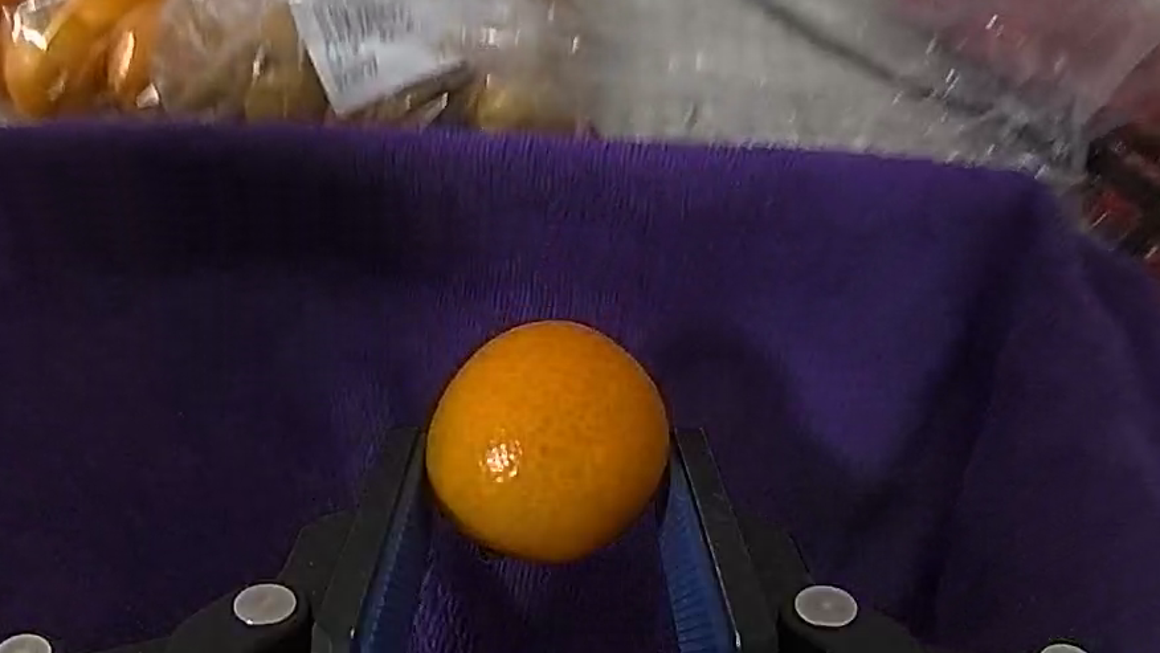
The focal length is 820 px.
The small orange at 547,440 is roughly 3 cm across.
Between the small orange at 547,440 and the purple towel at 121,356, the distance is 11 cm.
